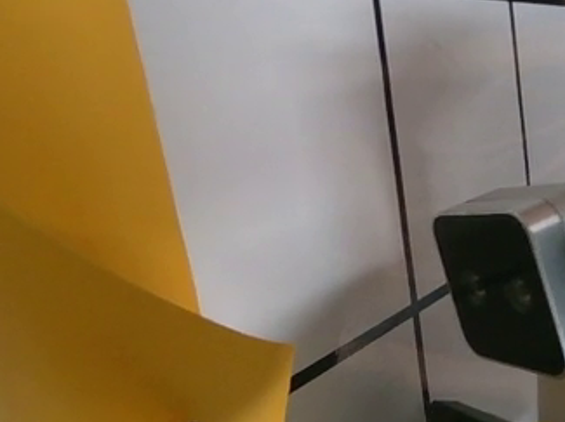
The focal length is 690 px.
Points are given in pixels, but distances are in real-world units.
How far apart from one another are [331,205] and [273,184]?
0.023m

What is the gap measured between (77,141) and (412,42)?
12.6 centimetres

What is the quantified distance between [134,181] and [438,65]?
0.131 meters

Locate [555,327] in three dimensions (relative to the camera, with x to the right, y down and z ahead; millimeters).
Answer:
(61, 26, 149)

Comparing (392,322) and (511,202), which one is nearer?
(511,202)

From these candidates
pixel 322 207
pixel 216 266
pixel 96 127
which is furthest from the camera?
pixel 322 207

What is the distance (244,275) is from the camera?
0.160m

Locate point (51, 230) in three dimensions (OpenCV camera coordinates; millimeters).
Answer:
(-39, 3, 122)

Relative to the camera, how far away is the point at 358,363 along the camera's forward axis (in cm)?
19.2

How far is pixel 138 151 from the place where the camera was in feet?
0.444

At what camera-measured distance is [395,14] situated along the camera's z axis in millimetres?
208

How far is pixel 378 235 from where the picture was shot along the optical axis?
200 millimetres

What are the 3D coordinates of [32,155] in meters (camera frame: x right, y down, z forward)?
(-0.041, -0.009, 0.119)

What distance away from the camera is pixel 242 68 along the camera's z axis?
161 millimetres

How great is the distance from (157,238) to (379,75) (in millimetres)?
95

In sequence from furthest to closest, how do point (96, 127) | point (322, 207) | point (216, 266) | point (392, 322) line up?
point (392, 322) > point (322, 207) > point (216, 266) > point (96, 127)

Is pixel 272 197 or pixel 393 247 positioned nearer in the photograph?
pixel 272 197

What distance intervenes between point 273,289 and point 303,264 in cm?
1.2

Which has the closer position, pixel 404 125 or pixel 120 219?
pixel 120 219

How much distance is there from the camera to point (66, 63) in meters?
0.123

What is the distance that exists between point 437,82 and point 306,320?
99 mm

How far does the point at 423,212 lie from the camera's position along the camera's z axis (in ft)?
0.719

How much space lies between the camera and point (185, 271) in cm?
14.5
